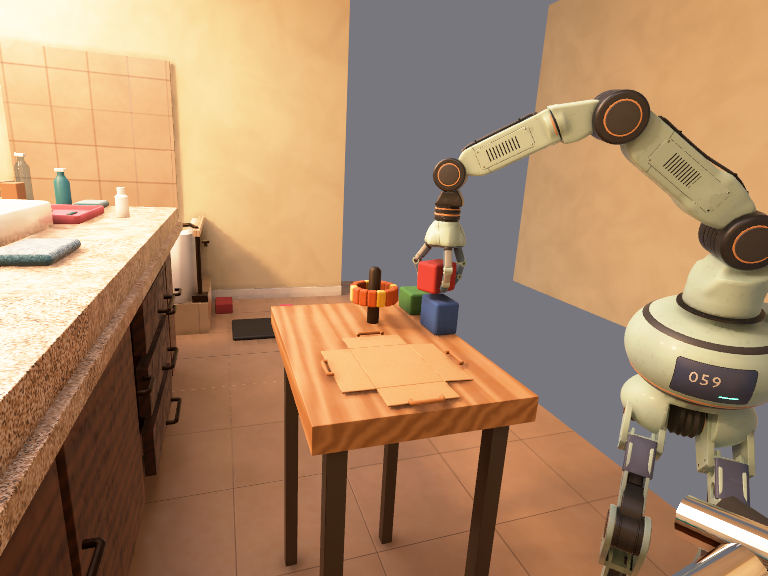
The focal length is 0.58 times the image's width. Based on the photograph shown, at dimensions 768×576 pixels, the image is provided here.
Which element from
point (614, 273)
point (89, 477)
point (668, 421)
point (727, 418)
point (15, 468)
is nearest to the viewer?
point (15, 468)

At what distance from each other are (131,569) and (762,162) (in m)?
3.77

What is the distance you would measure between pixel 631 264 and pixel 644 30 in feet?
6.00

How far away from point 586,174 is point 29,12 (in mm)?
4448

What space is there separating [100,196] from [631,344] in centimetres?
366.9

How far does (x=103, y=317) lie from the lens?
927 millimetres

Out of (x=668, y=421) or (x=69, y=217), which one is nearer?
(x=668, y=421)

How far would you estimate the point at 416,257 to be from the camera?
1.09 meters

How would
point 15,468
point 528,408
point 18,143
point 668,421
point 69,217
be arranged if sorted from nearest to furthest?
point 15,468 < point 528,408 < point 668,421 < point 69,217 < point 18,143

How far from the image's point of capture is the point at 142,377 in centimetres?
140.5

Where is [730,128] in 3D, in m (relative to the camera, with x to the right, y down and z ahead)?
(2.268, -1.044, 2.973)

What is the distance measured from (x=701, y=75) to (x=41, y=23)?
4.53m

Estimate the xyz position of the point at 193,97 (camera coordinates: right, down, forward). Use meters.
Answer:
(-1.459, -1.459, 3.479)

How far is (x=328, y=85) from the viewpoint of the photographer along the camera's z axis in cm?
377.4

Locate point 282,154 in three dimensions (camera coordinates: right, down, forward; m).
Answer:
(-0.848, -1.116, 3.795)

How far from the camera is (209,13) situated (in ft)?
11.07

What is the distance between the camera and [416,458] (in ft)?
6.27

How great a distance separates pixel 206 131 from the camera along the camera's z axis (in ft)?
11.71

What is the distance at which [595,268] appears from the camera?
4.09 m

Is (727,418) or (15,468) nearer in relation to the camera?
(15,468)

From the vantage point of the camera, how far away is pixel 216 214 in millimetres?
3748

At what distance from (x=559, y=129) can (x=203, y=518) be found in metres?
1.58

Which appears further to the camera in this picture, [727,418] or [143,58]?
[143,58]
